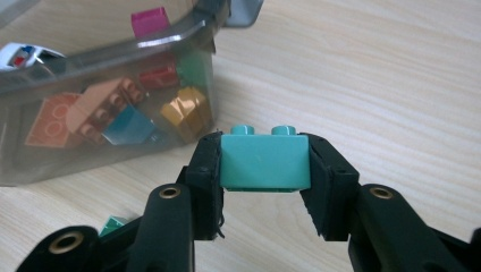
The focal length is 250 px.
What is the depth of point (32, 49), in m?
0.208
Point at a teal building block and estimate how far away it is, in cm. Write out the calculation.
Position in the image: (264, 160)
Edge pixels: (265, 135), (265, 190)
Size in pixels = 190 - 135 = 55 px
Physical size ≈ 2.0 cm
Distance = focal length * physical size / size in pixels = 250 * 2.0 / 55 = 9.1 cm
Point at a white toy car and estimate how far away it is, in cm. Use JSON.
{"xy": [20, 54], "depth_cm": 20.6}
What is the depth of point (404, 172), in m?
0.194
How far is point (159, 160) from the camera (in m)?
0.210
